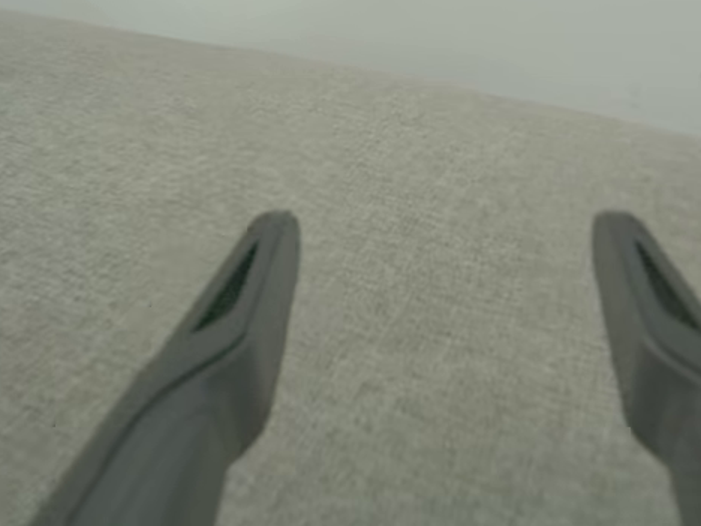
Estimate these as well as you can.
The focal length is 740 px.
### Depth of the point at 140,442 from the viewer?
around 0.078 m

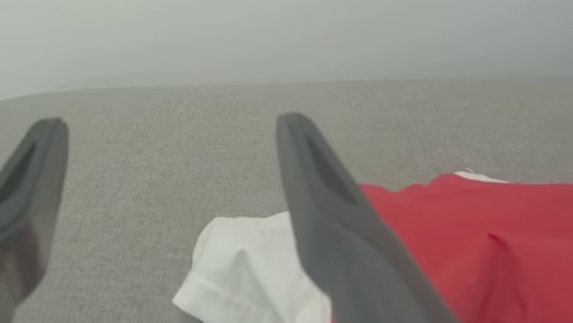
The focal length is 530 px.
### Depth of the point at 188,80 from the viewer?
around 0.688 m

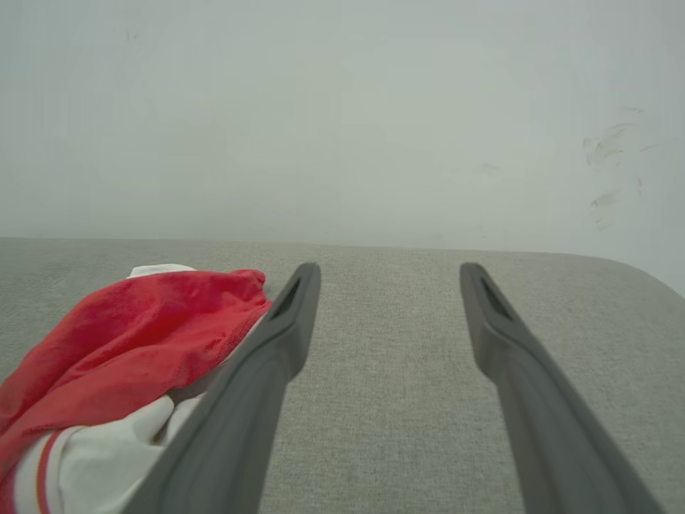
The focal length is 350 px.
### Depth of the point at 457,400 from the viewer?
around 0.227 m

